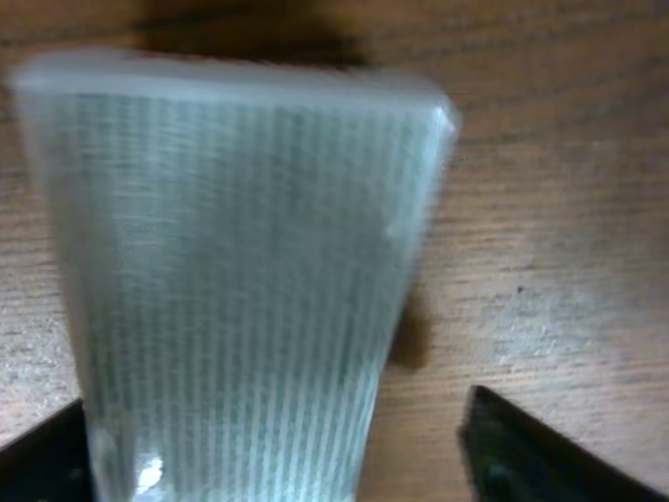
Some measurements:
Which is nearest the camera out of pixel [520, 321] and pixel [271, 31]?
=> Pixel [271, 31]
I want to know how far pixel [149, 175] is from the camera. Roughly is fine.
=> 3 inches
Tell me the distance from the viewpoint to pixel [533, 53]. Roughly is fine.
=> 3 inches
Need depth of pixel [261, 32] from the camera. Roughly is fine.
=> 3 inches
